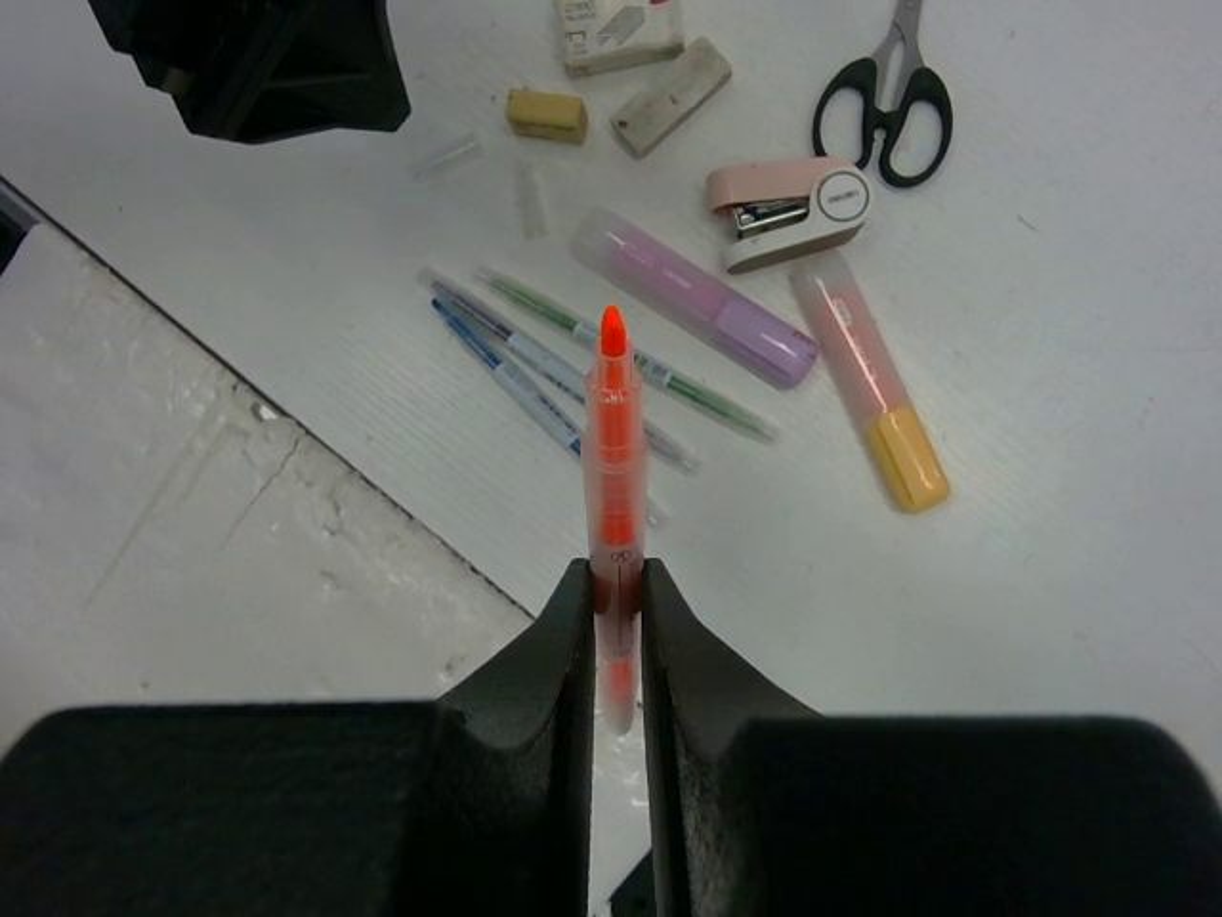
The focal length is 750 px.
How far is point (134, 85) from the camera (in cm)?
35.6
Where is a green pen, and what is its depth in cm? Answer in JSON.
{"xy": [703, 398], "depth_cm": 33.4}
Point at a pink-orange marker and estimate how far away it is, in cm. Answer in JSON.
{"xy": [869, 384], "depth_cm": 31.8}
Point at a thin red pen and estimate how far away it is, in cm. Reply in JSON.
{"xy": [611, 430], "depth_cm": 11.0}
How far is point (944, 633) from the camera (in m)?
0.332
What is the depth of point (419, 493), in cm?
35.0
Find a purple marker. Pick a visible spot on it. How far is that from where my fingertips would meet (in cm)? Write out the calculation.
Where the fingertips would meet: pixel (619, 560), depth ≈ 14.9 cm
Purple marker: pixel (699, 295), depth ≈ 32.3 cm
Ahead = object depth − fingertip depth = 32.3 − 14.9 = 17.4 cm
Right of the fingertips ≈ 3.3 cm
Down from the fingertips ≈ -9.3 cm
Distance = √(ahead² + right² + down²) = √(17.4² + 3.3² + (-9.3)²) = 20.0 cm
